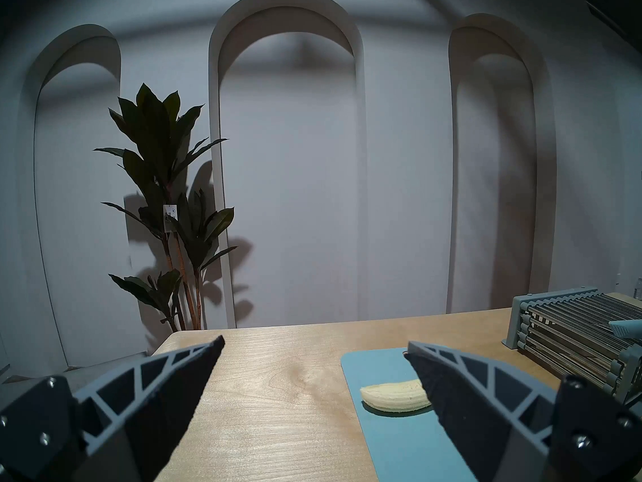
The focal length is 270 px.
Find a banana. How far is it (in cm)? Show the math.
Pixel: (399, 396)
Edge pixels: (393, 382), (397, 412)
Apparent span = sqrt((397 - 393)**2 + (412 - 382)**2) = 30 px
Physical span ~ 3.3 cm
Distance from the camera = focal length * physical span / apparent span = 270 * 3.3 / 30 = 29.7 cm
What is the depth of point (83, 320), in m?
1.636
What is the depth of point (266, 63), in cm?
144.3
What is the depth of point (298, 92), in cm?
149.3
